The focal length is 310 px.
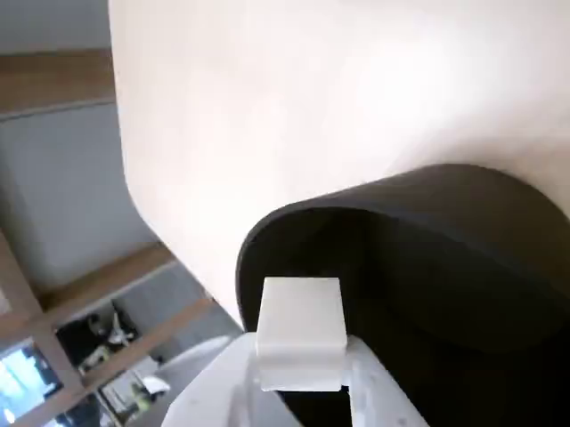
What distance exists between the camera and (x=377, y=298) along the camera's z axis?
0.661 ft

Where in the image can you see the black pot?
(445, 258)
